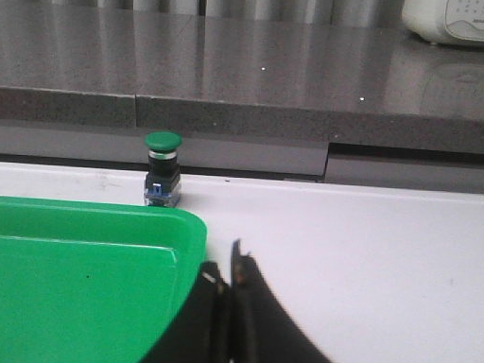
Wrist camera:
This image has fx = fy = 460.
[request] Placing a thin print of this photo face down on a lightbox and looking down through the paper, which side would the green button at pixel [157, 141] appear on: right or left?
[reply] Right
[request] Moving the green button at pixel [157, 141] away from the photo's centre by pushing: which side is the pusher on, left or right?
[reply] Right
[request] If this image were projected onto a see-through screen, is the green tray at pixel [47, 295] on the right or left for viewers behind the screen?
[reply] Right
